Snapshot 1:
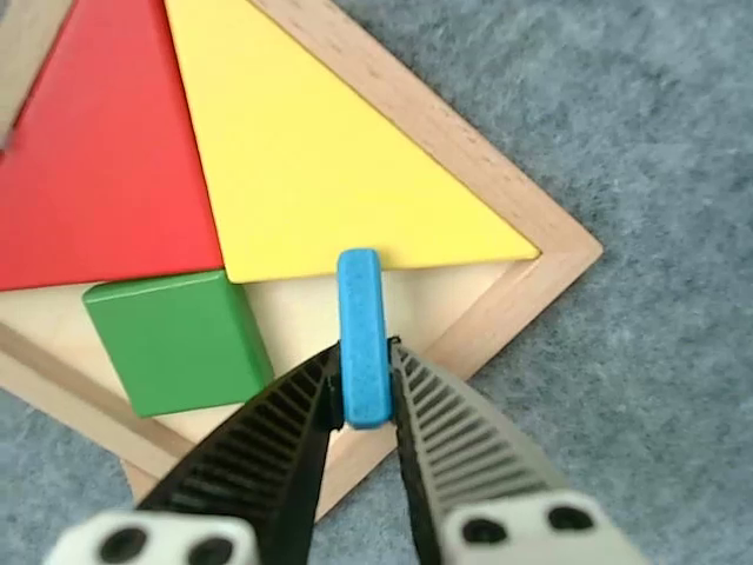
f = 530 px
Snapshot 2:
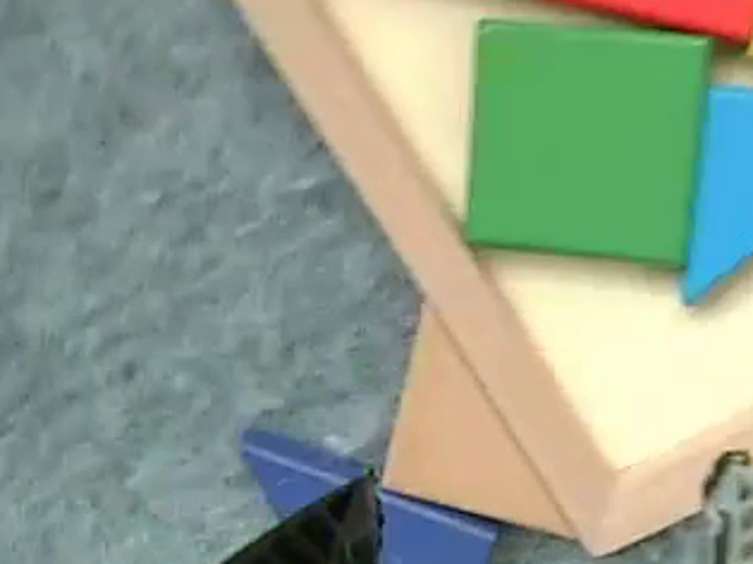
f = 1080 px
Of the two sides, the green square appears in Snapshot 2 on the right.
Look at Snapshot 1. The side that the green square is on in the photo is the left.
